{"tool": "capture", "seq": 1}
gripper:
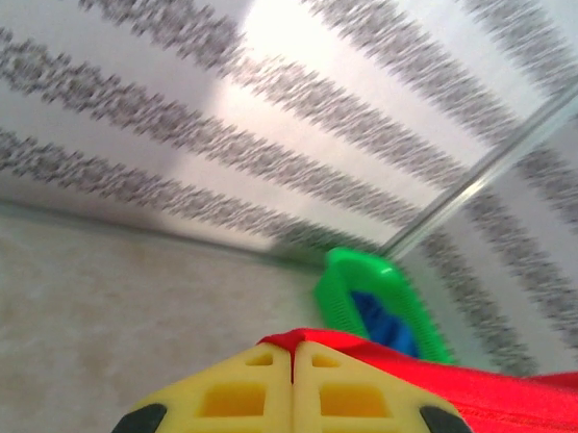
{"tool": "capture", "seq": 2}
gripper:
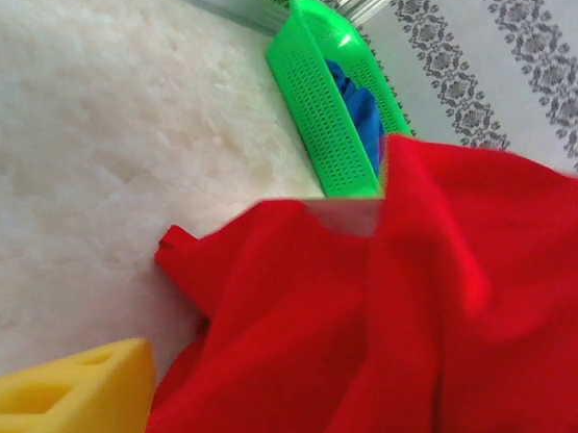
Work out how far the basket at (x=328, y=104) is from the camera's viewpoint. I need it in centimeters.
Its depth is about 57.8 cm.
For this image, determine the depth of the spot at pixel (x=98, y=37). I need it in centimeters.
40.7 cm, roughly.
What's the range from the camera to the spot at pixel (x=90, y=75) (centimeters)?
It's roughly 38.0 cm from the lens.
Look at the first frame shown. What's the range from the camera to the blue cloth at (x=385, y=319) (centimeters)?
The camera is 82.0 cm from the blue cloth at (x=385, y=319).
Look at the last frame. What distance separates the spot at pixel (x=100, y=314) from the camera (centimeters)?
30.0 cm or so.
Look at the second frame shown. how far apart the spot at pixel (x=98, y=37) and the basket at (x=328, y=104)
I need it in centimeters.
Looks like 30.2 cm.
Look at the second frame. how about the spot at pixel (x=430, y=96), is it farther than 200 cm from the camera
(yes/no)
No.
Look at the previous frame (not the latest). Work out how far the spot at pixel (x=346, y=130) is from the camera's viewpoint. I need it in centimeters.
Maybe 70.4 cm.
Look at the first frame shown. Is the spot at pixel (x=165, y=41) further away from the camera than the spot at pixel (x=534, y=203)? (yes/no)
No.
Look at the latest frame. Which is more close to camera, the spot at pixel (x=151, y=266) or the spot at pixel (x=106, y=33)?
It looks like the spot at pixel (x=151, y=266) is nearer.
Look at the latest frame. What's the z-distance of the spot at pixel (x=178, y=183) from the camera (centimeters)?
Its depth is about 41.1 cm.
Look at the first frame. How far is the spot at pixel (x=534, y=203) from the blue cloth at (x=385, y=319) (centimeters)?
They're about 37.3 cm apart.
